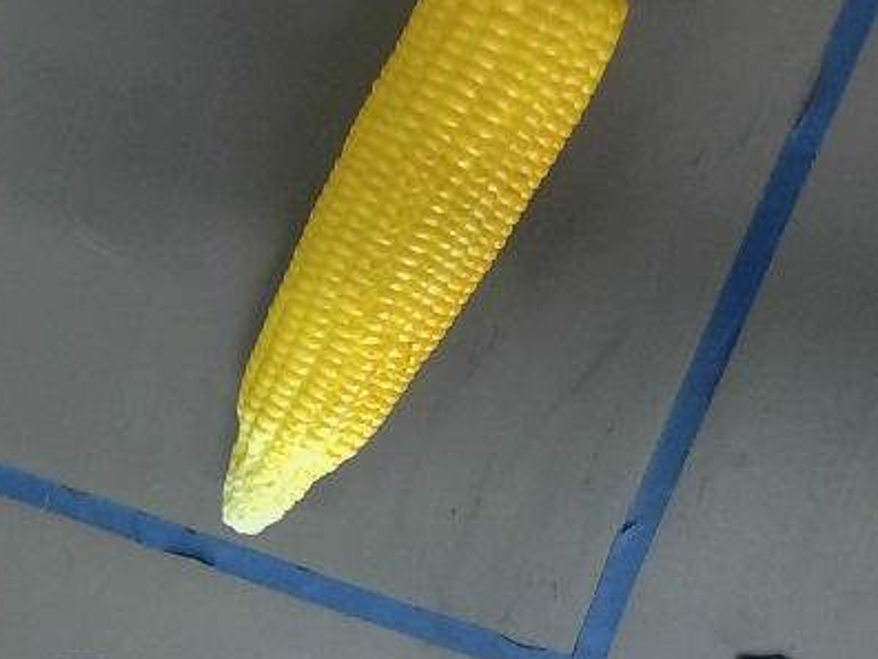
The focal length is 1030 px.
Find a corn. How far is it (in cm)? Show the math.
Position in the image: (480, 98)
Edges: (324, 189), (485, 274)
Apparent size = √((485 − 324)² + (274 − 189)²) = 182 px
True size ≈ 4.7 cm
Distance from the camera = focal length × true size ÷ apparent size = 1030 × 4.7 ÷ 182 = 26.6 cm
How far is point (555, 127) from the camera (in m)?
0.26
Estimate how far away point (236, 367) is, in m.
0.31
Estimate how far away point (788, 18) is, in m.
0.28
